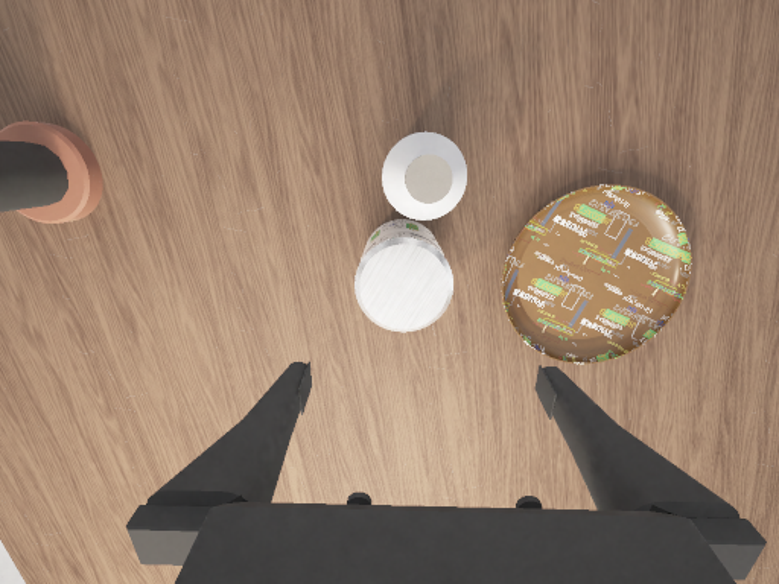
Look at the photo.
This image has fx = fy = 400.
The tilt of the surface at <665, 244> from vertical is 61°.
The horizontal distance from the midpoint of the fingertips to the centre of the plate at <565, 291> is 18.3 cm.
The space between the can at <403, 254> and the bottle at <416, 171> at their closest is 1.1 cm.
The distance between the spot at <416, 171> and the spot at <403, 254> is 6.2 cm.
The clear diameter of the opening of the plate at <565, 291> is 17.5 cm.
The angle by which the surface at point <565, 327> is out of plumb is 90°.
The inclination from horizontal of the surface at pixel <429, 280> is 0°.
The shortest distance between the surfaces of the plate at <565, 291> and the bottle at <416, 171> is 7.6 cm.
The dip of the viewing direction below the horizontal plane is 72°.
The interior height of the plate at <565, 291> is 1.7 cm.
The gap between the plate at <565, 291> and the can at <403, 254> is 6.0 cm.
